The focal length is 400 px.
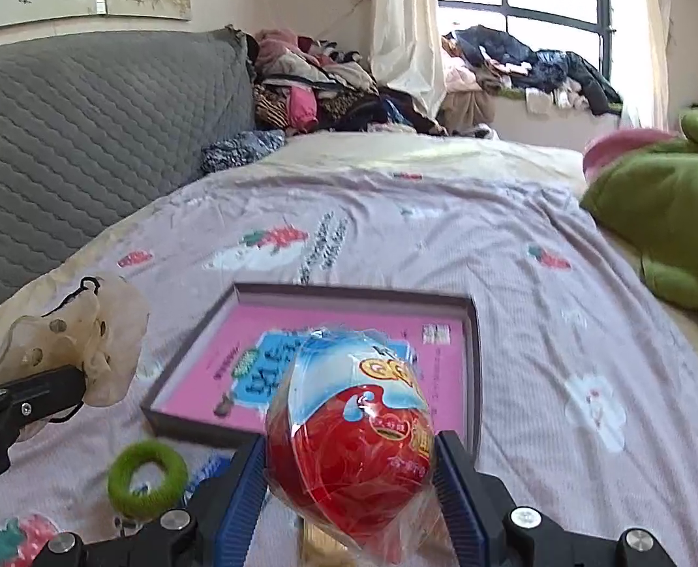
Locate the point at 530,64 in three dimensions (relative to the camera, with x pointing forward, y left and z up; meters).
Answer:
(2.350, -1.263, 1.614)

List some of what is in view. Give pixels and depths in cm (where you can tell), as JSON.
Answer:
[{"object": "green ring", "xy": [147, 479]}, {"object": "big red-and-white wrapped egg", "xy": [353, 437], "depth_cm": 9.1}]

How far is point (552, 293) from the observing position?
481mm

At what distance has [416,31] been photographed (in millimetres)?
2070

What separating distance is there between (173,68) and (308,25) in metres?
1.52

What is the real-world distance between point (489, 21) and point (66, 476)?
3.57 meters

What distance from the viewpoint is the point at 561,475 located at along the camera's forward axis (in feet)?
0.84

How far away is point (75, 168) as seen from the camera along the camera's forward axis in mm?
794

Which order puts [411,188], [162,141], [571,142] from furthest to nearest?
[571,142], [162,141], [411,188]

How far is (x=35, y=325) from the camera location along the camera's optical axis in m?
0.13

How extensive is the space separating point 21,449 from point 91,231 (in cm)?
70.3

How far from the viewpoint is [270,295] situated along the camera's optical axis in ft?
1.64

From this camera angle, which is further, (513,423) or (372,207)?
(372,207)

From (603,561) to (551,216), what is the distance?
737mm

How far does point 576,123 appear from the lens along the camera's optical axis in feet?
7.60

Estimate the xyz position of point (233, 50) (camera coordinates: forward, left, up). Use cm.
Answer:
(154.9, 51.6, 107.6)

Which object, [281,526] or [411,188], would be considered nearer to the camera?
[281,526]

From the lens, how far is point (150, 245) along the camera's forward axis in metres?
0.70
